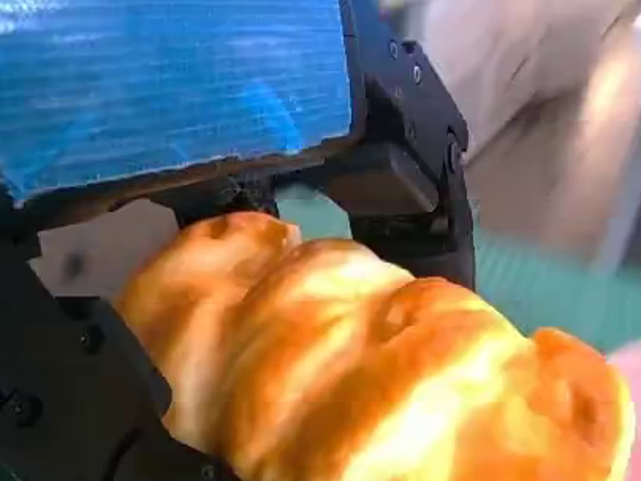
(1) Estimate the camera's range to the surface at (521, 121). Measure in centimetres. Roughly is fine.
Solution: 253 cm.
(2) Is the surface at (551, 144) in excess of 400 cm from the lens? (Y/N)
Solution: N.
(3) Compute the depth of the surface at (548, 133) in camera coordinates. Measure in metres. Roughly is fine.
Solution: 2.43 m.
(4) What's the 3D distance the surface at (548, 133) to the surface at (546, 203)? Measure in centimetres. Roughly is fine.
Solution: 61 cm.
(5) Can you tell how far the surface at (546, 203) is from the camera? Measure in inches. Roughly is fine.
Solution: 76 in.
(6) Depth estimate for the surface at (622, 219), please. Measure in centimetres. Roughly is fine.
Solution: 144 cm.
